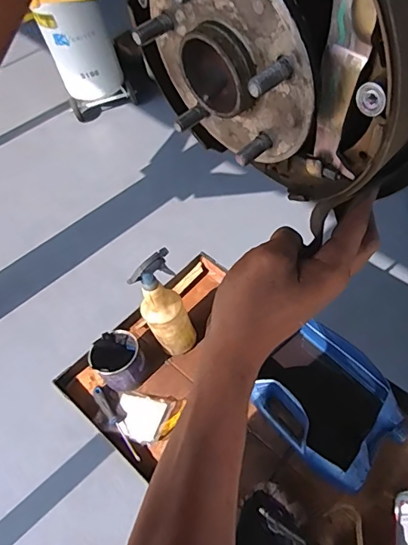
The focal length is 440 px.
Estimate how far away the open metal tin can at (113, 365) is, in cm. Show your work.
Edge pixels: (118, 329), (118, 392)
True size ≈ 13.4 cm
Apparent size = 392 - 329 = 63 px
Depth = focal length × true size / apparent size = 440 × 13.4 / 63 = 93.6 cm
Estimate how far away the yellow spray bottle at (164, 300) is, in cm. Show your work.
Edge pixels: (147, 258), (181, 355)
True size ≈ 20.9 cm
Apparent size = √((181 - 147)² + (355 - 258)²) = 103 px
Depth = focal length × true size / apparent size = 440 × 20.9 / 103 = 89.3 cm
